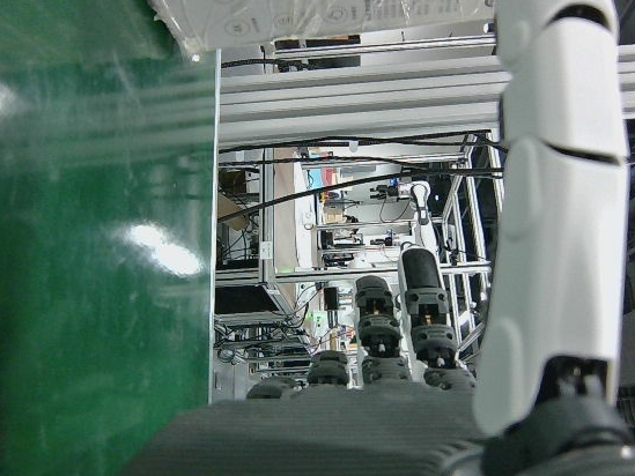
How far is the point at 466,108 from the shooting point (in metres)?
0.489

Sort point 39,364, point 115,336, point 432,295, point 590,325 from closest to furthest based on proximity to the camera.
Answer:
point 590,325 < point 39,364 < point 115,336 < point 432,295

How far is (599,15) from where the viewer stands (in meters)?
0.078

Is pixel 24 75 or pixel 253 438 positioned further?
pixel 24 75

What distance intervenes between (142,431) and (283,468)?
0.451 feet

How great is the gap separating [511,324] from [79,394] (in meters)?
0.131

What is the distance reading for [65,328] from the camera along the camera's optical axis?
150mm

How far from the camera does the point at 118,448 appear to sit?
177mm

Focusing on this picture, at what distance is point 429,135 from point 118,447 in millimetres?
450

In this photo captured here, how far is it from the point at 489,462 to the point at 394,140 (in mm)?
446

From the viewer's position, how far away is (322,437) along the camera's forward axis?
89mm

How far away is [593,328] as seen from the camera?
66 millimetres

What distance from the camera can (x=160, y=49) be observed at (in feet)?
0.809

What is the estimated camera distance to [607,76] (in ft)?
0.242

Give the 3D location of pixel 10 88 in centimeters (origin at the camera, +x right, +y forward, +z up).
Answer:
(-7.5, 13.3, 3.7)

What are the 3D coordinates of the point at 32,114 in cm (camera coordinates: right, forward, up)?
(-7.5, 14.2, 3.2)

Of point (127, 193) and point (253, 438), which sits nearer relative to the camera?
point (253, 438)

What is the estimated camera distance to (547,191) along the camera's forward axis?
0.071 metres

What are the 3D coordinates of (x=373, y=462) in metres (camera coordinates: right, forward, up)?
(0.009, 0.082, -0.034)

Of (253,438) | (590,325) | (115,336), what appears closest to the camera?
(590,325)

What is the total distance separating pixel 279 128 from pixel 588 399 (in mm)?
451

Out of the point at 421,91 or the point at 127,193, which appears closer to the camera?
the point at 127,193

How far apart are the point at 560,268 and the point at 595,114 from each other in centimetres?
2.2
